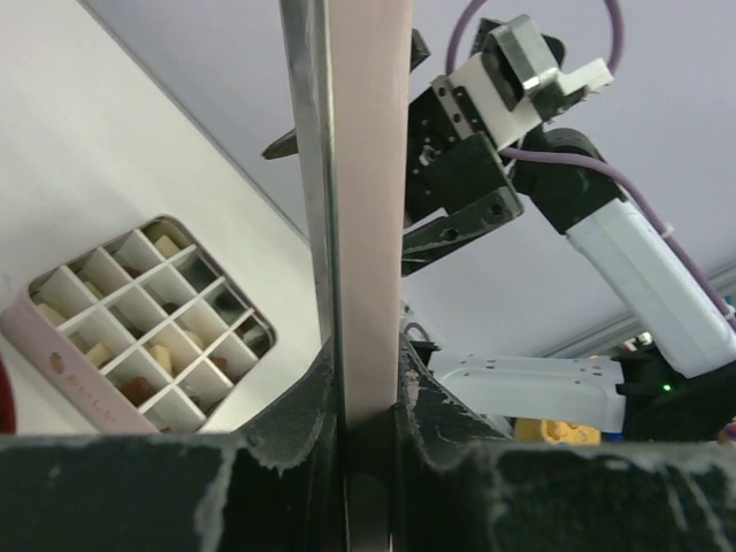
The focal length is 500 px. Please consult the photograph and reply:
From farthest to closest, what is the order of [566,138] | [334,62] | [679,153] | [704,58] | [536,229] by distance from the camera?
1. [536,229]
2. [679,153]
3. [704,58]
4. [566,138]
5. [334,62]

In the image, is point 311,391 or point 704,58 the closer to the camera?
point 311,391

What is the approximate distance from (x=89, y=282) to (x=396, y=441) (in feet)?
1.44

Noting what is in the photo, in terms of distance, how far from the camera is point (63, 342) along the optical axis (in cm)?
37.9

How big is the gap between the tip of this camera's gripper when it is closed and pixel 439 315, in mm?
751

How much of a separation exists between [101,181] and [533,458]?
61.0 centimetres

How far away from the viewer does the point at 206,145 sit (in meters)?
0.72

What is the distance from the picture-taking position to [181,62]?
769 millimetres

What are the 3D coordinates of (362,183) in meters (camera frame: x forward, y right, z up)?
(0.066, -0.001, 0.012)

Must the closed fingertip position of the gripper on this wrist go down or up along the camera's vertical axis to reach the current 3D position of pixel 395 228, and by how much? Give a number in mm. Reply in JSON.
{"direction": "up", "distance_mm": 26}

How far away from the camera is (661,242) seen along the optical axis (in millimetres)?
397

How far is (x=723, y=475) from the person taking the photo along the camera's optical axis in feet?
0.11

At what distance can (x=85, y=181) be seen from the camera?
53.4cm

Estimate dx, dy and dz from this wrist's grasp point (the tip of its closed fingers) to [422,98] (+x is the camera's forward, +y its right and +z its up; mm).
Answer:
(188, 37, 140)

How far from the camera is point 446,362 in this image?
1.779 feet

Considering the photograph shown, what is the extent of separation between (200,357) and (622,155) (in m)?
0.61

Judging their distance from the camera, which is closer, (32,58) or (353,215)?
(353,215)

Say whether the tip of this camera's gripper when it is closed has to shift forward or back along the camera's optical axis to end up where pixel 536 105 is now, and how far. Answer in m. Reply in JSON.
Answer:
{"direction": "forward", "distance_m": 0.150}

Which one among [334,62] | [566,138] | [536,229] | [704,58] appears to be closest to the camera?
[334,62]

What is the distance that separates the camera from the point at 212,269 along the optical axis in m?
0.54

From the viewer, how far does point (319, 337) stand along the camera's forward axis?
679 millimetres

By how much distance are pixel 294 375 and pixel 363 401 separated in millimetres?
542

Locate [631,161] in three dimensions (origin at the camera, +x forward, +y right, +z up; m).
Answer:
(0.689, 0.371, 0.161)

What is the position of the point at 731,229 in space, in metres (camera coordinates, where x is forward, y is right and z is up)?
(0.701, 0.524, 0.067)

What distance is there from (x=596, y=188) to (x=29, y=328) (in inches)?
17.74

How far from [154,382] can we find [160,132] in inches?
14.77
